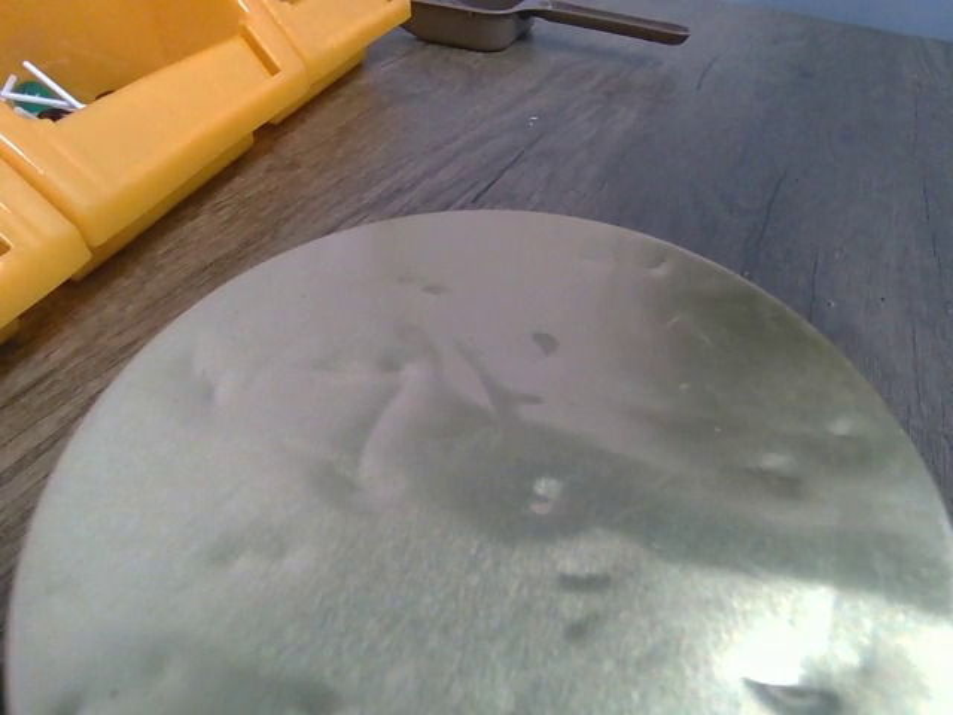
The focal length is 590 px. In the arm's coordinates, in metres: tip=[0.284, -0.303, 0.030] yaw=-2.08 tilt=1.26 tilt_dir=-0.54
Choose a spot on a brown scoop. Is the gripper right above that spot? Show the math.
Brown scoop: pixel (484, 26)
Spot straight below the gripper: (486, 575)
Error right in the image ≈ 0.001 m
Error up in the image ≈ 0.335 m
Image right, in the arm's axes = (cos(yaw), sin(yaw)) = (cos(-2.08), sin(-2.08)) = (-0.487, -0.873)
Image up, in the arm's axes = (-sin(yaw), cos(yaw)) = (0.873, -0.487)
Move = error right × image right + error up × image up = 0.001 × (-0.487, -0.873) + 0.335 × (0.873, -0.487) = (0.292, -0.164) m
New position = tip + move = (0.284, -0.303) + (0.292, -0.164) = (0.576, -0.467) m
Length of the move = √(0.292² + (-0.164)²) = 0.335 m
Lined up (within 0.02 m)? 0.335 ≥ 0.02, so no
